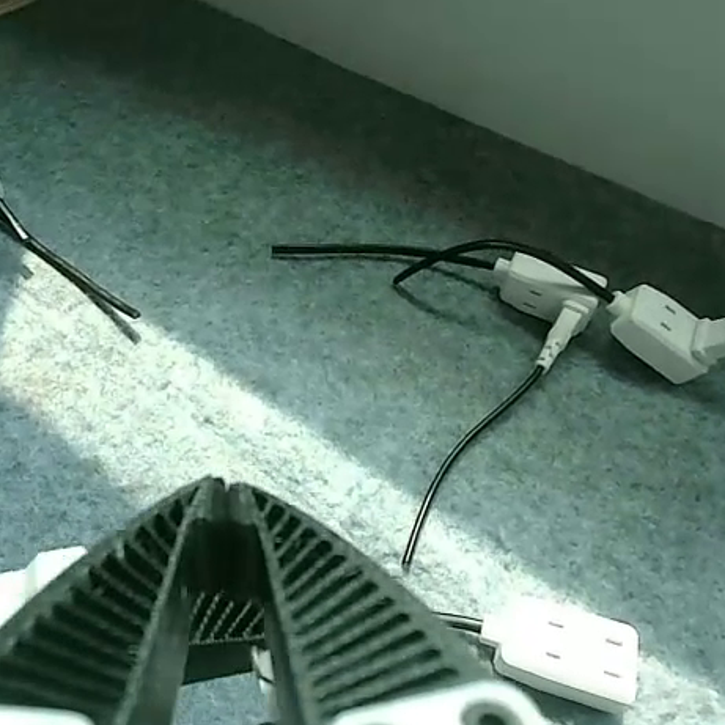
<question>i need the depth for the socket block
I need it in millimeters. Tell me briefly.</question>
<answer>Roughly 280 millimetres from the viewpoint.</answer>
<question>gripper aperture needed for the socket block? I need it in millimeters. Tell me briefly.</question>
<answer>34 millimetres, roughly.</answer>
